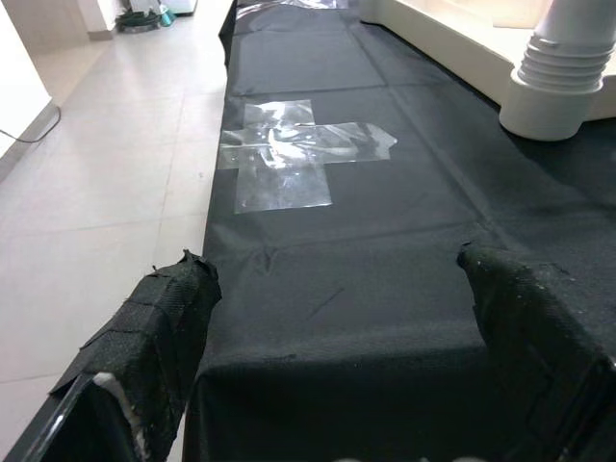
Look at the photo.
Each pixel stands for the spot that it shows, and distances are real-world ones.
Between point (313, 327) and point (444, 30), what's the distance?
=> 357 mm
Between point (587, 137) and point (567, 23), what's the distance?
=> 84 mm
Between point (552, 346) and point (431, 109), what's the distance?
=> 296 mm
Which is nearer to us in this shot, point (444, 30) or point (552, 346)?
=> point (552, 346)
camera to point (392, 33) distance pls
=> 497 mm
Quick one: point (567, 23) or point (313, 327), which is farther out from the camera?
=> point (567, 23)
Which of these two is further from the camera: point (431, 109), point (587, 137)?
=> point (431, 109)
